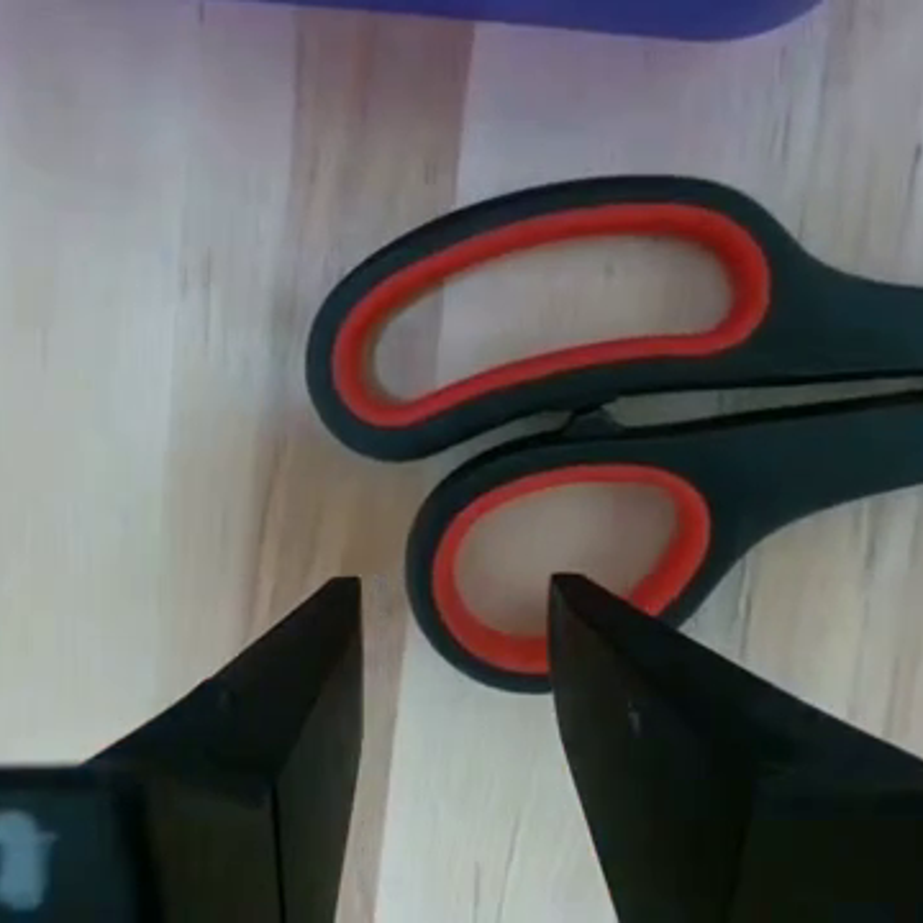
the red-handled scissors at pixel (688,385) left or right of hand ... right
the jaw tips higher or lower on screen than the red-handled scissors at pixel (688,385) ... lower
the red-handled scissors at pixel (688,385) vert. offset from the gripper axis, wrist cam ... up: 2.5 centimeters
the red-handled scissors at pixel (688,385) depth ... 12.1 centimeters
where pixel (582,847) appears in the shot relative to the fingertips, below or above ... below
